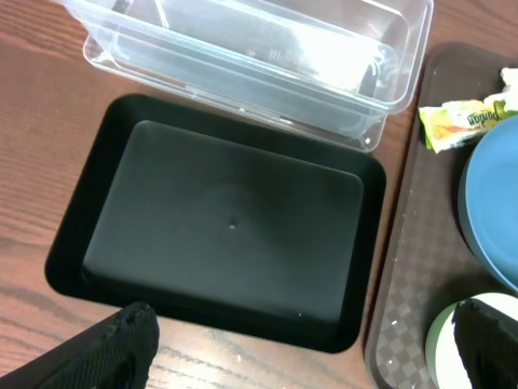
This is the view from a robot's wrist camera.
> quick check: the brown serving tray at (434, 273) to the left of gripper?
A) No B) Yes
A
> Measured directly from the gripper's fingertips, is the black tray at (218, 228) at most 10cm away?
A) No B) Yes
A
